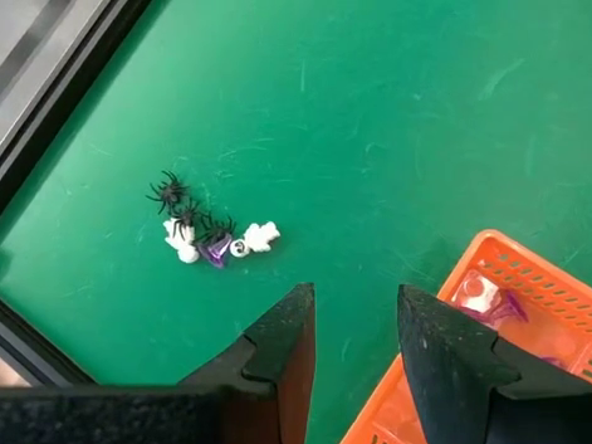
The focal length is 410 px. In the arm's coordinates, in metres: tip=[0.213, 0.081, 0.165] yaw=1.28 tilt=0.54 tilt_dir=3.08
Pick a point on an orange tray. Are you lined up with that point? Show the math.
Orange tray: at (568, 333)
Going straight down, the gripper lands at: (369, 301)
Offset right in the image ≈ 0.124 m
Offset up in the image ≈ -0.020 m
Image right, in the arm's axes = (cos(yaw), sin(yaw)) = (cos(1.28), sin(1.28)) = (0.287, 0.958)
Image up, in the arm's axes = (-sin(yaw), cos(yaw)) = (-0.958, 0.287)
Move = offset right × image right + offset up × image up = 0.124 × (0.287, 0.958) + (-0.020) × (-0.958, 0.287) = (0.055, 0.113) m
Goal = tip + move = (0.213, 0.081) + (0.055, 0.113) = (0.268, 0.194) m
Length of the move = √(0.055² + 0.113²) = 0.126 m
Lined up (within 0.02 m)? 0.126 ≥ 0.02, so no
